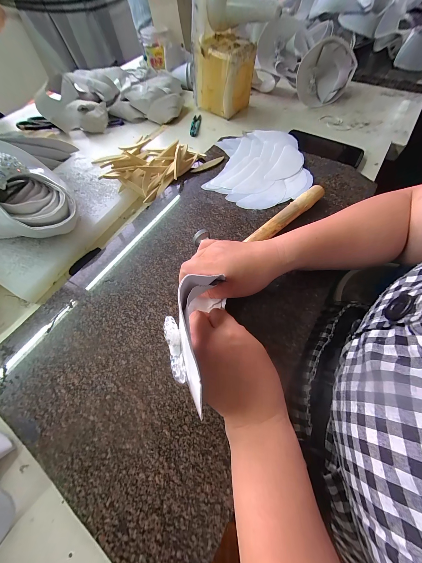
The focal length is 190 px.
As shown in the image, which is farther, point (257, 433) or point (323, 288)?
point (323, 288)

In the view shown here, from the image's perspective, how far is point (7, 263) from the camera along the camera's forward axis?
1.016 ft

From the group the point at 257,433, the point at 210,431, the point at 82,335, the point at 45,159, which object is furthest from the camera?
the point at 45,159

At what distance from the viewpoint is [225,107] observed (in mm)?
505

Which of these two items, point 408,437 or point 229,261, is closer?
point 408,437

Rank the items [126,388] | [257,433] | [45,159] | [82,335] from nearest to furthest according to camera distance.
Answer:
1. [257,433]
2. [126,388]
3. [82,335]
4. [45,159]

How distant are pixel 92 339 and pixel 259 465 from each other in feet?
0.772

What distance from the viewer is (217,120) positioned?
1.713 feet

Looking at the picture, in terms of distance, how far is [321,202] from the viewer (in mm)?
347

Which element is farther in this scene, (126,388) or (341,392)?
(126,388)

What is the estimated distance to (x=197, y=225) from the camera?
33.9cm

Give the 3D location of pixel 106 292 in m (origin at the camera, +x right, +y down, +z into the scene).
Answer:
(-0.157, 0.016, 0.289)

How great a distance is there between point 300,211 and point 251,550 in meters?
0.374

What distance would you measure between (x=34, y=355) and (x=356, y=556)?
425mm

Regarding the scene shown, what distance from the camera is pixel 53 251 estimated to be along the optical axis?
0.322 m

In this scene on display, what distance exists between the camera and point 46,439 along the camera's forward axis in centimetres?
21.5

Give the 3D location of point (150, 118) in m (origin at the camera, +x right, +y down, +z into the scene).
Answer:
(-0.165, -0.445, 0.526)

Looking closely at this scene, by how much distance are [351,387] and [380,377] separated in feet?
0.096

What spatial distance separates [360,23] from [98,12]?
179.9 cm

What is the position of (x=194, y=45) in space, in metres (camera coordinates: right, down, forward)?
(-0.038, -0.537, 0.439)

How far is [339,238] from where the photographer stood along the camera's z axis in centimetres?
23.5

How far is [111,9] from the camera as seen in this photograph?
1290 mm

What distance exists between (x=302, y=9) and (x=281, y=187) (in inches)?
44.24
